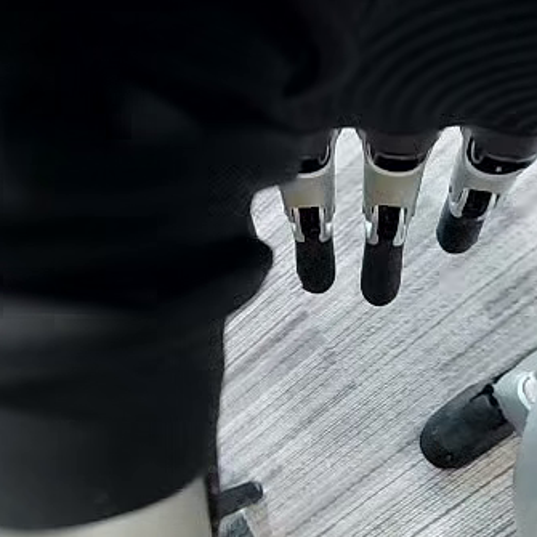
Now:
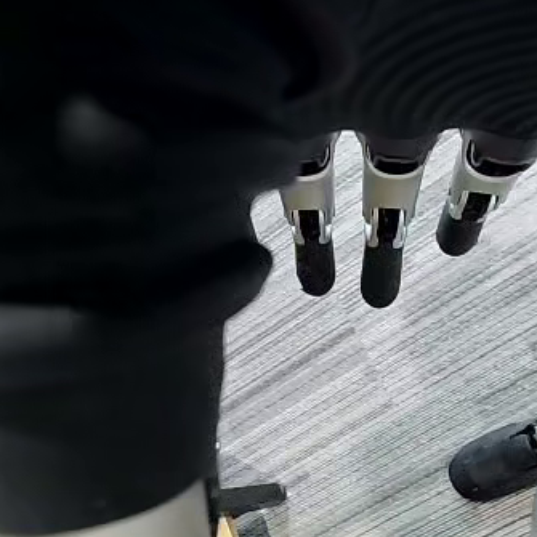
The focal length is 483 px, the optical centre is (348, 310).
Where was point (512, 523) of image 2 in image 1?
[487, 484]
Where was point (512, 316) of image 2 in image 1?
[463, 278]
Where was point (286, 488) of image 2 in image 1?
[261, 484]
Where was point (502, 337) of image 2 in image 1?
[456, 301]
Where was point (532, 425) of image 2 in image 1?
[490, 384]
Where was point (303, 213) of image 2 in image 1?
on the gripper
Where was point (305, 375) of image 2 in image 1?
[264, 367]
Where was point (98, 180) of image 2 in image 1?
on the gripper
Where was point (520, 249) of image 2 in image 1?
hidden
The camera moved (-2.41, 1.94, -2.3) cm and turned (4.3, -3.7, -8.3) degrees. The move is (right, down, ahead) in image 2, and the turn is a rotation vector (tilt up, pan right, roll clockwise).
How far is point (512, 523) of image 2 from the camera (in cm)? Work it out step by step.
Same point in image 1: (487, 484)
Lens distortion: small
With the camera's turn undone = (487, 484) rotated by (-4.3, 3.7, 8.3) degrees = (496, 552)
Shift in y = 552 − 523 = 29 px
Pixels from centre = 552 − 310 = 242 px
Depth = (focal length × move down − pixels from centre × move ahead) / shift = (483 × 1.94 − 242 × (-2.3)) / 29 = (937.02 − (-556.6)) / 29 = 1493.62 / 29 = 51.5 cm
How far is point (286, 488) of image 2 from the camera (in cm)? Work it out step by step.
Same point in image 1: (261, 484)
Lens distortion: small
With the camera's turn undone = (261, 484) rotated by (-4.3, 3.7, 8.3) degrees = (264, 511)
Shift in y = 511 − 488 = 23 px
Pixels from centre = 511 − 310 = 201 px
Depth = (focal length × move down − pixels from centre × move ahead) / shift = (483 × 1.94 − 201 × (-2.3)) / 23 = (937.02 − (-462.3)) / 23 = 1399.32 / 23 = 60.8 cm
